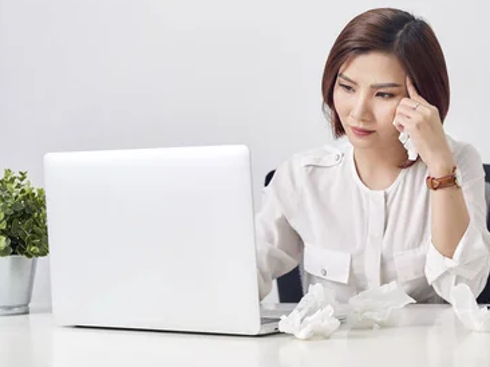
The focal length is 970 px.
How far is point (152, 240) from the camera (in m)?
1.317
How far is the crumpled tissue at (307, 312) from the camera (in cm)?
126.7
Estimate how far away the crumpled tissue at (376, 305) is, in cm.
139.6
